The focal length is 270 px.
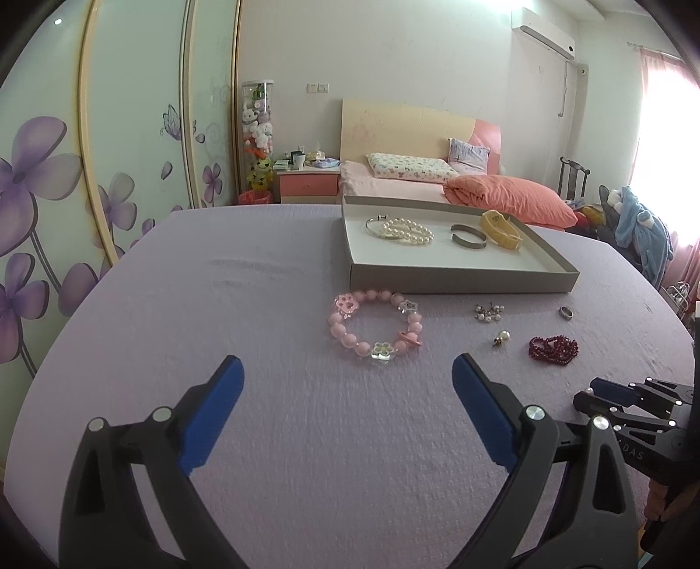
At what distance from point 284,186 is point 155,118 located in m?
1.131

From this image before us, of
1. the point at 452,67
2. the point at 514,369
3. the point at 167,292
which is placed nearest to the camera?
the point at 514,369

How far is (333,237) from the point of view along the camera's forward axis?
1.193ft

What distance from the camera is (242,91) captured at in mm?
1577

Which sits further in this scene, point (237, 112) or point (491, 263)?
point (237, 112)

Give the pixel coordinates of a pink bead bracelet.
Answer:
(375, 324)

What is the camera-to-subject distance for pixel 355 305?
24.3 cm

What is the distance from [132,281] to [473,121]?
8.496 feet

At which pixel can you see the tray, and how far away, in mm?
(460, 280), 263 mm

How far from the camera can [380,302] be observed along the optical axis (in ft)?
0.852

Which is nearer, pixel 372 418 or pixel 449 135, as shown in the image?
pixel 372 418

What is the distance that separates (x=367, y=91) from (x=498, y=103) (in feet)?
4.198

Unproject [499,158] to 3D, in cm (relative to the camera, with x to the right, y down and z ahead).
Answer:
(142.2, -120.4, 204.4)

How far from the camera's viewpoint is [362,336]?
22.3 cm

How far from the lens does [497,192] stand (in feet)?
3.673

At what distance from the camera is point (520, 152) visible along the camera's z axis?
2101mm

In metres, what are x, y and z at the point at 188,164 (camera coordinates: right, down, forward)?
(-0.898, -0.680, 1.202)

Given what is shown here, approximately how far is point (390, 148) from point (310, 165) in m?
0.678

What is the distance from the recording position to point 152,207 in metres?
0.941
